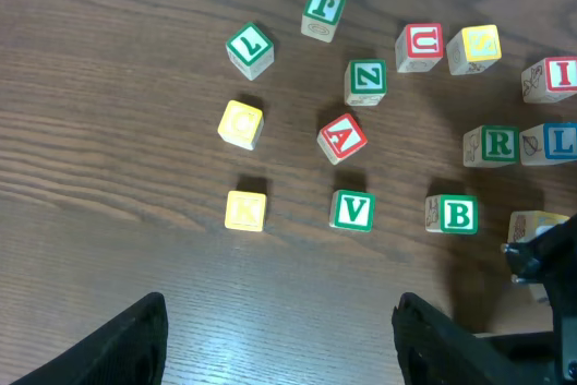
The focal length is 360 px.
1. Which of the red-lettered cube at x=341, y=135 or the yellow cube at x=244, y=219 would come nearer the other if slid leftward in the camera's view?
The red-lettered cube
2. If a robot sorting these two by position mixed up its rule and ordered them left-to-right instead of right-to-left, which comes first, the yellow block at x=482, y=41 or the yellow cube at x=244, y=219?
The yellow cube
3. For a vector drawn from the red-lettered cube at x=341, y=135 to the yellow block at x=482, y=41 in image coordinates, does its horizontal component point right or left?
Right
